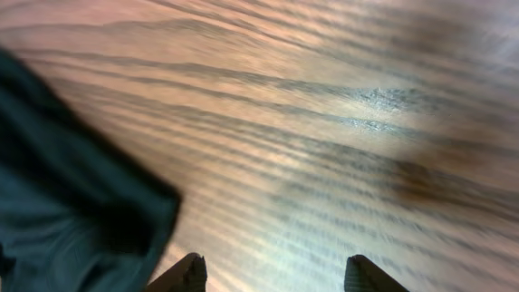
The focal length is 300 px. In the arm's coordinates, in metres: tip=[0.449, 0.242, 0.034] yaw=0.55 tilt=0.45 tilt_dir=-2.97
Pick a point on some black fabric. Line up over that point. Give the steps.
Black fabric: pixel (82, 209)
Spot straight below the gripper: (312, 218)
Gap right in the image ≈ -0.131 m
Gap up in the image ≈ -0.013 m (as if seen from straight overhead; perspective puts the point's pixel above the landing spot)
Image right, in the arm's axes = (cos(yaw), sin(yaw)) = (cos(0.55), sin(0.55)) = (0.853, 0.523)
Image up, in the arm's axes = (-sin(yaw), cos(yaw)) = (-0.523, 0.853)
Move = gap right · image right + gap up · image up = -0.131 · (0.853, 0.523) + (-0.013) · (-0.523, 0.853) = (-0.105, -0.080) m
Goal = tip + move = (0.449, 0.242) + (-0.105, -0.080) = (0.344, 0.162) m
Distance to move = √((-0.105)² + (-0.080)²) = 0.132 m
Lined up already (within 0.02 m)? 0.132 ≥ 0.02, so no
